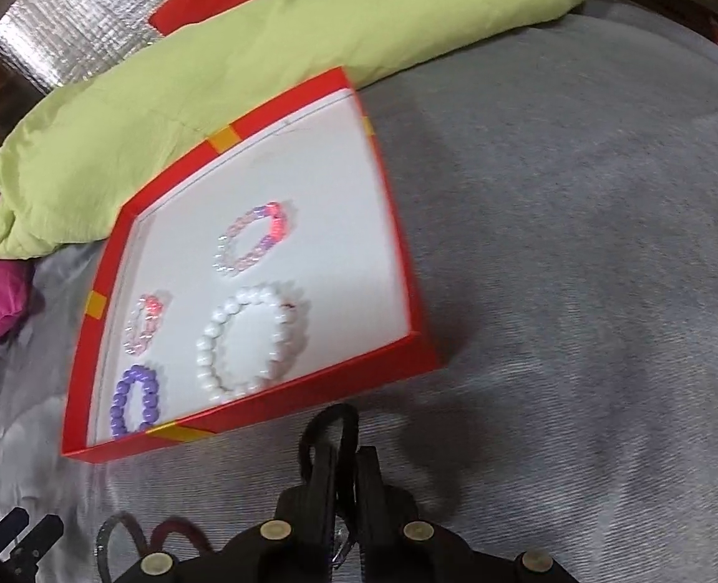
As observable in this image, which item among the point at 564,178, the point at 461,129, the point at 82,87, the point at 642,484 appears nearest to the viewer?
the point at 642,484

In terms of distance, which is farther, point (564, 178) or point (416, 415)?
point (564, 178)

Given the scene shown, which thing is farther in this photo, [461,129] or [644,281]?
[461,129]

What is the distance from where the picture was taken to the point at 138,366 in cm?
22.5

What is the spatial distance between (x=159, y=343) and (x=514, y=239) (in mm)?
225

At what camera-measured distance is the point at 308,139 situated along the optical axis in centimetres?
28.1

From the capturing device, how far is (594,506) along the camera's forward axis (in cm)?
9.5

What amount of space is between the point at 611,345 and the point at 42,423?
484 mm

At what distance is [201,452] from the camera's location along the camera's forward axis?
17.4 cm

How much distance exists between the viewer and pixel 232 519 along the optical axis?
146 millimetres

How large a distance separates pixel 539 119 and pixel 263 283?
19.7 centimetres

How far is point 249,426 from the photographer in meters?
0.169

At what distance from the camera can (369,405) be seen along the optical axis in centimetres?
15.0

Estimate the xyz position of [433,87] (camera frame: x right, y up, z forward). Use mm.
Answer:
(59, 162, 268)

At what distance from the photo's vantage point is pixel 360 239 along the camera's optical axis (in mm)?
197

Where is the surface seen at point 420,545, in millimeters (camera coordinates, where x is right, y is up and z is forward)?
(14, -52, 67)

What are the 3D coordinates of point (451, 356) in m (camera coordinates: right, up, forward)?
(0.037, -0.025, 0.148)

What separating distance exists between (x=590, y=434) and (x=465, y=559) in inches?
2.98

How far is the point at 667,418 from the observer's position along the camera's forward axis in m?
0.098

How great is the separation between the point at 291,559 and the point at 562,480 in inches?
3.68

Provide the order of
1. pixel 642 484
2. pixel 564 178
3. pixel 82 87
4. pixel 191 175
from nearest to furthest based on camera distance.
pixel 642 484 < pixel 564 178 < pixel 191 175 < pixel 82 87

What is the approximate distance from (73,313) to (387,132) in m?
0.393

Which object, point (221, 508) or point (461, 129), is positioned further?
point (461, 129)
